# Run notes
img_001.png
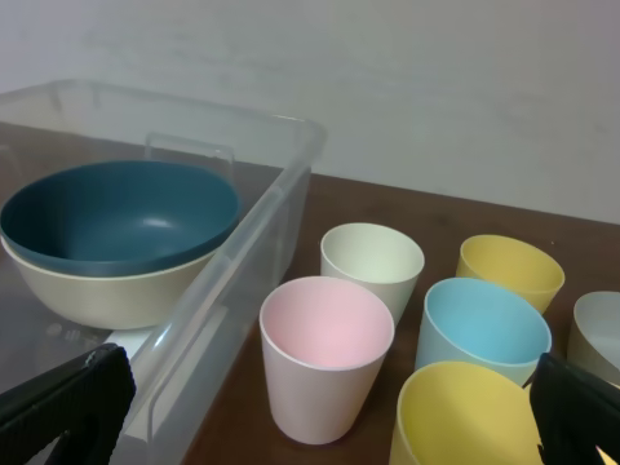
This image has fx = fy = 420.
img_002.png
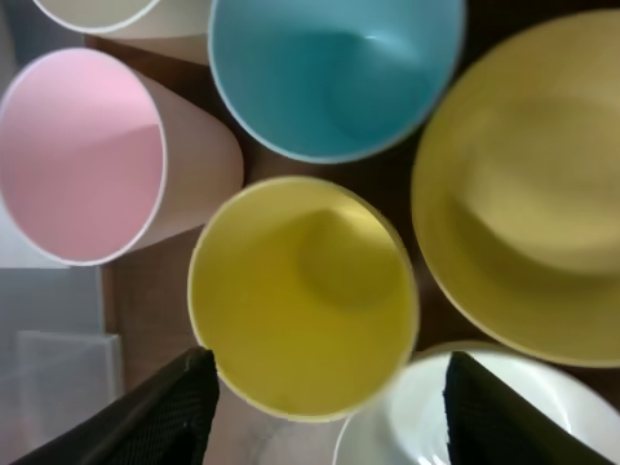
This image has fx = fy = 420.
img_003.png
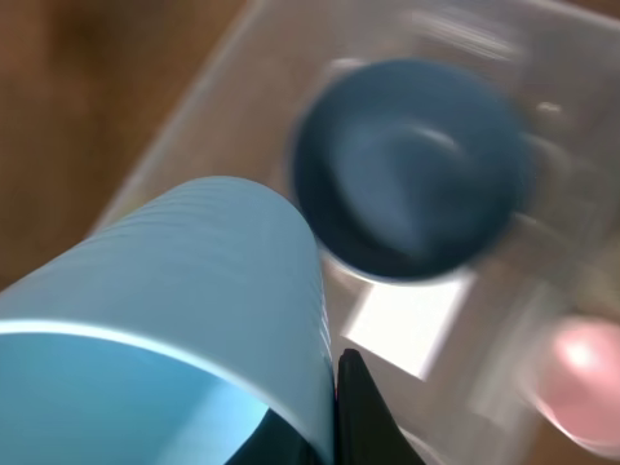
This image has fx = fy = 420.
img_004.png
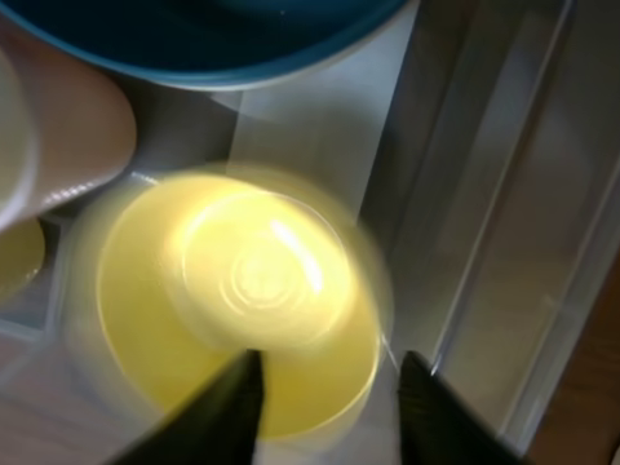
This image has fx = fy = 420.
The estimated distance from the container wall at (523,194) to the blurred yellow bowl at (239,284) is 15 cm.
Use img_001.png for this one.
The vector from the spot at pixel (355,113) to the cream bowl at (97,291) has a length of 42 cm.
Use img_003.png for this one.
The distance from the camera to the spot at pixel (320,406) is 7 cm.
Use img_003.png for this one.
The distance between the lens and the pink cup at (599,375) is 27 cm.
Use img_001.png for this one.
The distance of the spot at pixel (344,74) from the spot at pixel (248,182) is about 24 cm.
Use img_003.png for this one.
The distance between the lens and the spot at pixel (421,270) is 30 cm.
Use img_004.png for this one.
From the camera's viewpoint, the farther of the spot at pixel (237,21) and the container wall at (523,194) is the container wall at (523,194).
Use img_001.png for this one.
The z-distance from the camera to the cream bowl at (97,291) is 27 cm.
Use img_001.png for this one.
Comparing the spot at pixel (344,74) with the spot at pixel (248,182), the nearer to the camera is the spot at pixel (248,182).
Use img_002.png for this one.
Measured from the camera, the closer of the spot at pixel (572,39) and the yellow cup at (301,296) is the spot at pixel (572,39).
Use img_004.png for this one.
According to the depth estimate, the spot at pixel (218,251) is 20 cm from the camera.
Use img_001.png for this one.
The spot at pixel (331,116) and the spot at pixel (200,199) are 27 cm apart.
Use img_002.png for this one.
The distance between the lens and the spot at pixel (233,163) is 21 cm.
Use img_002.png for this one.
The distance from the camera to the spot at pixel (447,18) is 11 cm.
